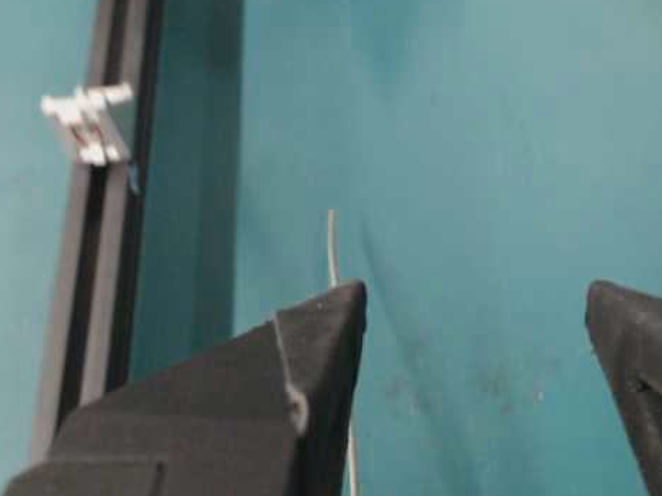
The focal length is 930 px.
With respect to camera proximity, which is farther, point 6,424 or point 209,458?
point 6,424

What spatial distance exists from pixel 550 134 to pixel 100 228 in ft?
0.529

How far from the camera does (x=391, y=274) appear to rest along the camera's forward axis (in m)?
0.313

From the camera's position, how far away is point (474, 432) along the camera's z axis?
280 mm

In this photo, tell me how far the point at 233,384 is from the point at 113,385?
185mm

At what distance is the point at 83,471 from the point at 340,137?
276mm

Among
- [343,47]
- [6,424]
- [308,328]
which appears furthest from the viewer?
[343,47]

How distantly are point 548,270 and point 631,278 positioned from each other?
0.088ft

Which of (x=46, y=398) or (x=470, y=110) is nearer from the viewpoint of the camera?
(x=46, y=398)

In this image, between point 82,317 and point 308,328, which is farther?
point 82,317

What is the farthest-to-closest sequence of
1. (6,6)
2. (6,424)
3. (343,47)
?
(6,6), (343,47), (6,424)

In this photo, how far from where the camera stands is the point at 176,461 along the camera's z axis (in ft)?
0.255

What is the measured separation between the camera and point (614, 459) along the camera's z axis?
0.887 ft

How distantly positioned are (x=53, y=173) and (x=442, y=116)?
147 mm

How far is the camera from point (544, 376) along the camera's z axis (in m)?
0.287

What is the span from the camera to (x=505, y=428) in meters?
0.280

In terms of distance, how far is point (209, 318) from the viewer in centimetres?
31.2

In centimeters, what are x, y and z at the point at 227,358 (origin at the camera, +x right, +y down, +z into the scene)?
(-1.1, 1.2, 10.3)

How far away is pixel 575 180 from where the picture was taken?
0.323 m

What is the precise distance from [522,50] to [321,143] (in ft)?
0.286

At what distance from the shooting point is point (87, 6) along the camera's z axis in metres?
0.395

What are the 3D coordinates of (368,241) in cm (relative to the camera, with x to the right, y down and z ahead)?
(1.3, -0.2, 32.0)

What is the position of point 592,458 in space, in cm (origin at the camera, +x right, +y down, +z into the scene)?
(7.8, 6.3, 27.2)
